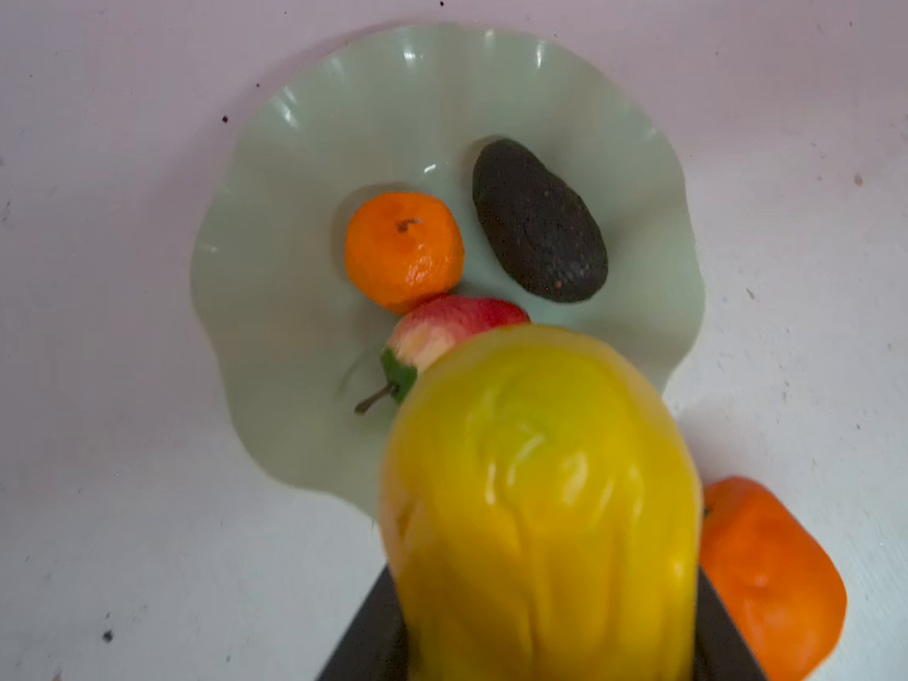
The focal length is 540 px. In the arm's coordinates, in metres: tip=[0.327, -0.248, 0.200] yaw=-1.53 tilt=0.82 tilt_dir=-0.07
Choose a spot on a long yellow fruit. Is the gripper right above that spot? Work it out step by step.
Long yellow fruit: at (541, 485)
Spot straight below the gripper: (521, 581)
Gap right in the picture ≈ -0.001 m
Gap up in the picture ≈ 0.015 m
Picture right, in the arm's axes = (cos(yaw), sin(yaw)) = (cos(-1.53), sin(-1.53)) = (0.041, -0.999)
Picture up, in the arm's axes = (-sin(yaw), cos(yaw)) = (0.999, 0.041)
Move = gap right × picture right + gap up × picture up = -0.001 × (0.041, -0.999) + 0.015 × (0.999, 0.041) = (0.015, 0.002) m
Target = tip + move = (0.327, -0.248) + (0.015, 0.002) = (0.342, -0.246) m
Distance to move = √(0.015² + 0.002²) = 0.015 m
Lined up (within 0.02 m)? 0.015 < 0.02, so yes
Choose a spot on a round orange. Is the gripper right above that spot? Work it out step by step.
Round orange: at (401, 240)
Spot straight below the gripper: (521, 581)
Gap right in the picture ≈ -0.041 m
Gap up in the picture ≈ 0.116 m
Picture right, in the arm's axes = (cos(yaw), sin(yaw)) = (cos(-1.53), sin(-1.53)) = (0.041, -0.999)
Picture up, in the arm's axes = (-sin(yaw), cos(yaw)) = (0.999, 0.041)
Move = gap right × picture right + gap up × picture up = -0.041 × (0.041, -0.999) + 0.116 × (0.999, 0.041) = (0.114, 0.046) m
Target = tip + move = (0.327, -0.248) + (0.114, 0.046) = (0.441, -0.202) m
Distance to move = √(0.114² + 0.046²) = 0.123 m
Lined up (within 0.02 m)? 0.123 ≥ 0.02, so no
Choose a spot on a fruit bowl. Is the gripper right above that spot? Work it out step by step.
Fruit bowl: at (390, 115)
Spot straight below the gripper: (521, 581)
Gap right in the picture ≈ -0.052 m
Gap up in the picture ≈ 0.182 m
Picture right, in the arm's axes = (cos(yaw), sin(yaw)) = (cos(-1.53), sin(-1.53)) = (0.041, -0.999)
Picture up, in the arm's axes = (-sin(yaw), cos(yaw)) = (0.999, 0.041)
Move = gap right × picture right + gap up × picture up = -0.052 × (0.041, -0.999) + 0.182 × (0.999, 0.041) = (0.180, 0.059) m
Target = tip + move = (0.327, -0.248) + (0.180, 0.059) = (0.507, -0.189) m
Distance to move = √(0.180² + 0.059²) = 0.189 m
Lined up (within 0.02 m)? 0.189 ≥ 0.02, so no
